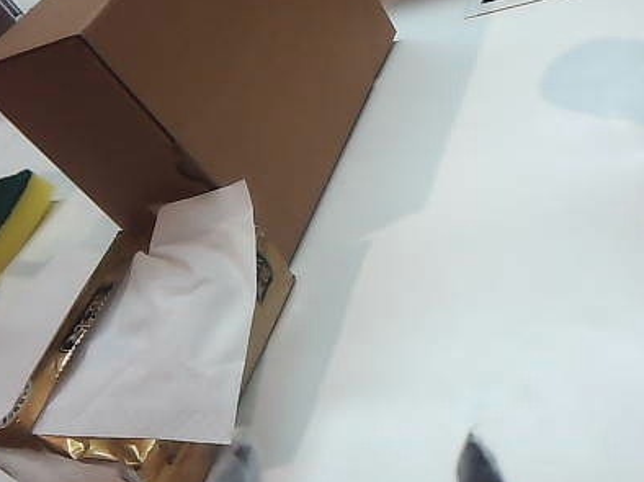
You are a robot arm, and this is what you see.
If you swept your gaze across the photo from one side edge to the other, which edge, right or left, should you start from to reach the tissue pack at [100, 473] as late as possible?
right

If this photo were rotated 360 degrees, which side would the tissue pack be on, right or left?
left

